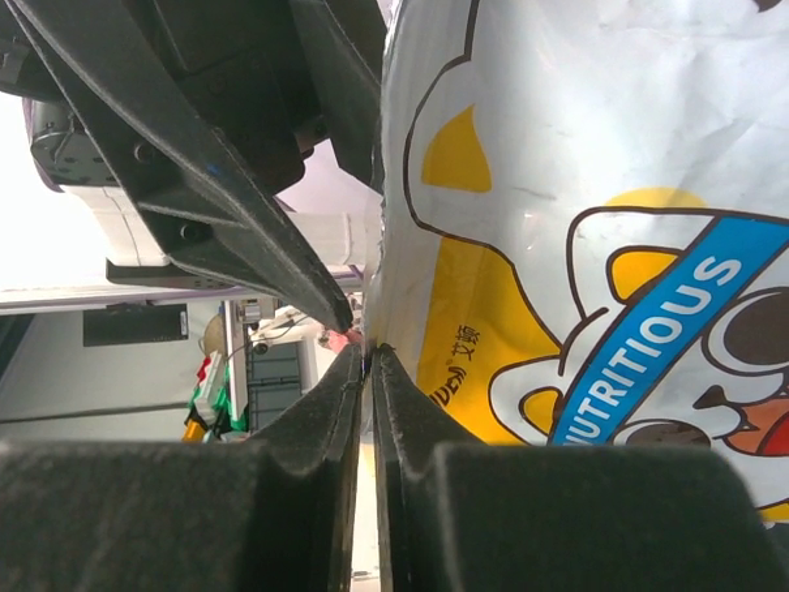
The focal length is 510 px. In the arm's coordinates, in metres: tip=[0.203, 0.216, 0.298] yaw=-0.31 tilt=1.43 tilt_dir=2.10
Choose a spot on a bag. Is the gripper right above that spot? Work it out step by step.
Bag: at (584, 273)
Where the gripper would land: (543, 343)
Error right in the image ≈ 0.011 m
Error up in the image ≈ 0.022 m
Image right, in the arm's axes = (cos(yaw), sin(yaw)) = (cos(-0.31), sin(-0.31)) = (0.952, -0.305)
Image up, in the arm's axes = (-sin(yaw), cos(yaw)) = (0.305, 0.952)
Move = error right × image right + error up × image up = 0.011 × (0.952, -0.305) + 0.022 × (0.305, 0.952) = (0.017, 0.018) m
Goal = tip + move = (0.203, 0.216) + (0.017, 0.018) = (0.220, 0.234) m
Length of the move = √(0.017² + 0.018²) = 0.025 m
Lined up (within 0.02 m)? 0.025 ≥ 0.02, so no
